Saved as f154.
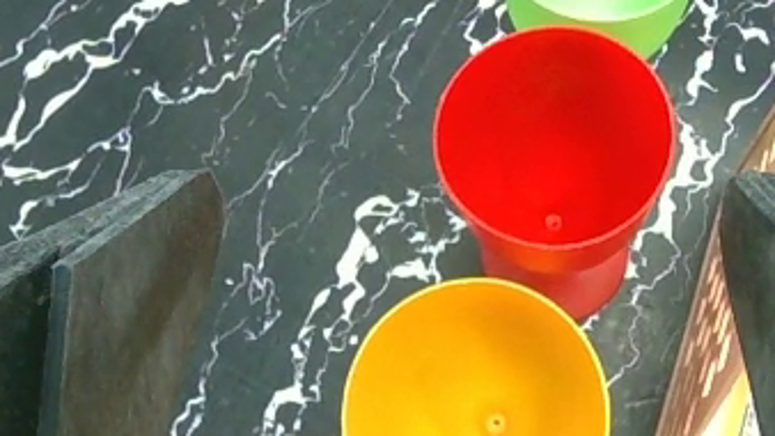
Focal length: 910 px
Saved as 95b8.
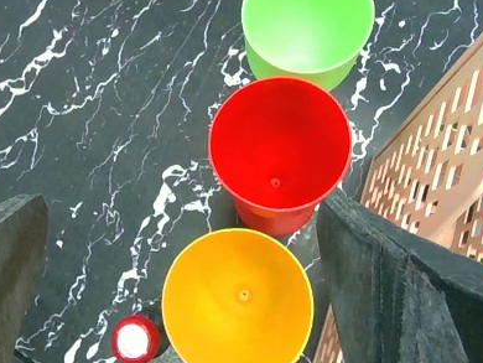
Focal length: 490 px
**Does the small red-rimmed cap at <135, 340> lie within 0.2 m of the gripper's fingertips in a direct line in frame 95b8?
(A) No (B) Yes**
(A) No

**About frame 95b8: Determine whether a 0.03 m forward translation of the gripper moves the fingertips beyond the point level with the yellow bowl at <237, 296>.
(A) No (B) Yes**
(A) No

